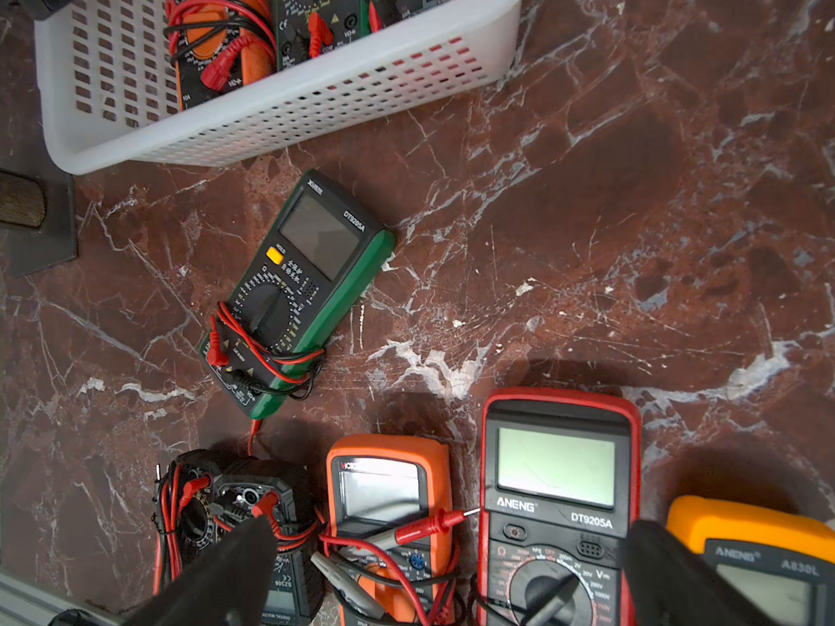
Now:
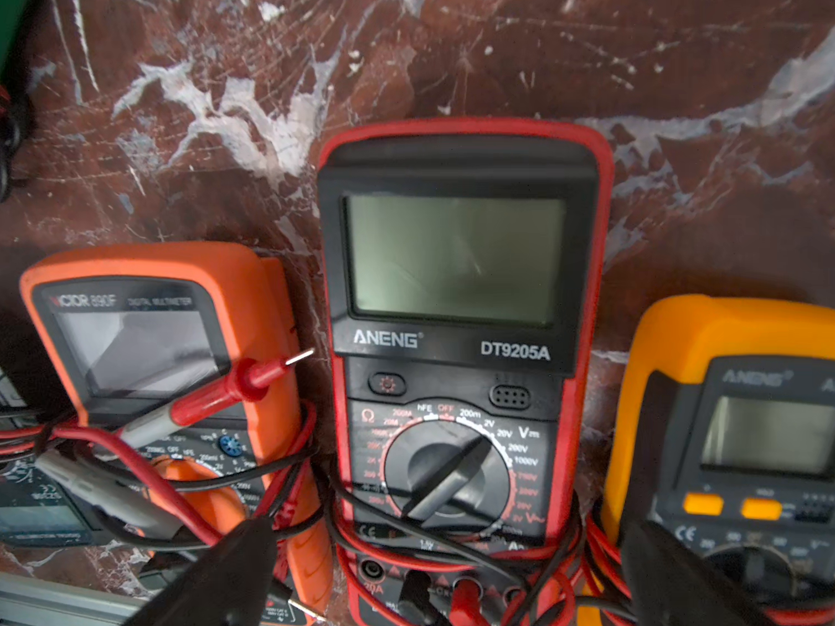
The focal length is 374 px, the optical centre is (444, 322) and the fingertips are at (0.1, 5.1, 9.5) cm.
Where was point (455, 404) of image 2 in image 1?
[556, 550]
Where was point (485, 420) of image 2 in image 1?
[575, 563]
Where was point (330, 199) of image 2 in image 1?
[491, 428]
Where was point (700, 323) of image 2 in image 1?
[696, 516]
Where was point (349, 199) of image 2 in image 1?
[500, 429]
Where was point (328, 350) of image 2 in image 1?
[472, 504]
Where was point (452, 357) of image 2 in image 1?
[554, 520]
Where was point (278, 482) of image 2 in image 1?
[441, 591]
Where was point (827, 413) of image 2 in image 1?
[794, 584]
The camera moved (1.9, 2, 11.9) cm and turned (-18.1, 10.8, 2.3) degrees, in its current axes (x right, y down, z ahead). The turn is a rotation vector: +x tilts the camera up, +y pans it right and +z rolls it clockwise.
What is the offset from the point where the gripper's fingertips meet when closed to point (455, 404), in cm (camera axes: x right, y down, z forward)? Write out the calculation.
Same point in image 1: (556, 550)
Lens distortion: small
Without the rotation = (556, 550) rotated by (18.1, -10.8, -2.3) degrees = (479, 403)
Parallax in x = 479 - 455 = 24 px
Pixels from centre = 479 - 444 = 35 px
Depth = (focal length · move right - pixels from centre · move ahead) / parallax = (374 · 1.9 - 35 · 11.9) / 24 = (710.6 - 416.5) / 24 = 294.1 / 24 = 12.3 cm
Right of the camera ≈ 0.4 cm
Down from the camera ≈ 2.5 cm
Offset = (right, down, depth) - fingertips = (0.4, 2.5, 12.3) - (0.1, 5.1, 9.5) = (0.3, -2.6, 2.8) cm
Between the fingers? no
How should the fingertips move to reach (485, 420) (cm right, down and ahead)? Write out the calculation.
Same point in image 1: (575, 563)
Lens distortion: small, but non-square pixels can throw off triangulation
Depth ≈ 12.2 cm
Right of the camera ≈ 1.3 cm
Down from the camera ≈ 3.0 cm
Offset = (right, down, depth) - fingertips = (1.3, 3.0, 12.2) - (0.1, 5.1, 9.5) = (1.2, -2.1, 2.7) cm
Between the fingers? no
